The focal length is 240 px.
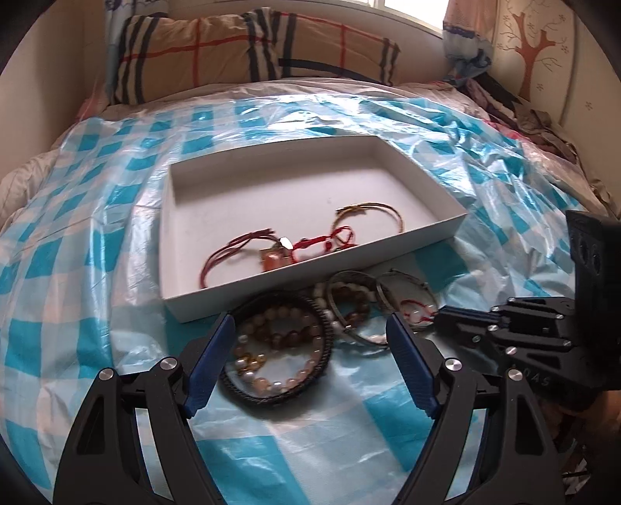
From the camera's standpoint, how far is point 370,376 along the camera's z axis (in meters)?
0.138

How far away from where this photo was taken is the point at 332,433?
108mm

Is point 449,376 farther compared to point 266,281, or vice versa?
point 266,281

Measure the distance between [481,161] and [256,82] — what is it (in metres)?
0.734

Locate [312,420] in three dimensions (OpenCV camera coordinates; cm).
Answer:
(0.2, 9.8, 11.6)

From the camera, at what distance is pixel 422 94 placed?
0.801 meters

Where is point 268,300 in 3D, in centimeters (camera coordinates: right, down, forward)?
(-2.7, 3.2, 15.7)

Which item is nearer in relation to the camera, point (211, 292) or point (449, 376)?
point (449, 376)

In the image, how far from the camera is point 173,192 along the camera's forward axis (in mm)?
239

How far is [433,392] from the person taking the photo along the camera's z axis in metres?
0.062

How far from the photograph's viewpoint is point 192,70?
570 mm

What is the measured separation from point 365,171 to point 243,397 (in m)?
0.296

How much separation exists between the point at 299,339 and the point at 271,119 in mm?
480

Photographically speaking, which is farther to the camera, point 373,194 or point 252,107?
point 252,107

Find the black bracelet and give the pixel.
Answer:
(278, 354)

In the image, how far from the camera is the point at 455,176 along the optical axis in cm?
28.8

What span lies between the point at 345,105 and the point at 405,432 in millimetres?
703

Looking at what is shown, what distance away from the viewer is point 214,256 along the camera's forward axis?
7.73 inches
